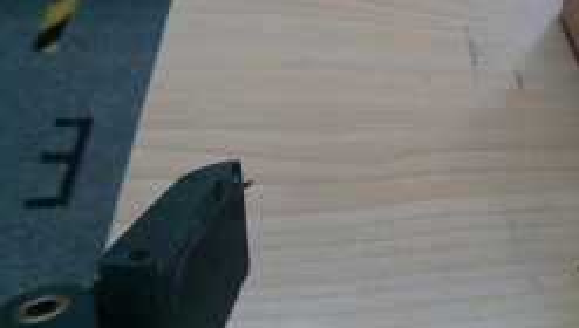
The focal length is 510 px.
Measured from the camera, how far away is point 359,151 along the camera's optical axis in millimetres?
211

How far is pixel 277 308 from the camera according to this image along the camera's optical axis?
17.3 cm

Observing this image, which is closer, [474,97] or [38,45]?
[474,97]

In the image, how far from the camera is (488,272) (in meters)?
0.175

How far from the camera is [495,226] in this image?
7.32 inches

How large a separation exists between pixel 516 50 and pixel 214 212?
213 millimetres

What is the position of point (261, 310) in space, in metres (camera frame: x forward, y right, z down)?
(0.173, -0.009, 0.049)

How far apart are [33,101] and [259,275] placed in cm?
110.2

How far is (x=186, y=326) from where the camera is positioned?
0.075 meters

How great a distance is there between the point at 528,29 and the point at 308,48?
11.8 cm

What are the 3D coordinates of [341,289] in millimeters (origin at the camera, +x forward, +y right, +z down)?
(175, 18, 43)

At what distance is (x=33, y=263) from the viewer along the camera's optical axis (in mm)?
922

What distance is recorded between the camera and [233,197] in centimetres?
9.5

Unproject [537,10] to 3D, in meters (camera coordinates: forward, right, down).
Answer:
(0.262, 0.136, -0.085)

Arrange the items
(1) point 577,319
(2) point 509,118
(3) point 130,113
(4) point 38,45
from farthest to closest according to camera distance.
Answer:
(4) point 38,45, (3) point 130,113, (2) point 509,118, (1) point 577,319

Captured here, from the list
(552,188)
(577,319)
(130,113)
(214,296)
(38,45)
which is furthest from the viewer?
(38,45)

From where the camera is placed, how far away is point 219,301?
0.290 feet

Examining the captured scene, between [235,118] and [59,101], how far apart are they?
102.3cm

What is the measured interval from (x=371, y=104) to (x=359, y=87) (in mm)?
11

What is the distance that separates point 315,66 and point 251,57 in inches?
1.21

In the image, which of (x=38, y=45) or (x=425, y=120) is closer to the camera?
(x=425, y=120)

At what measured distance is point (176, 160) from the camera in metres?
0.215
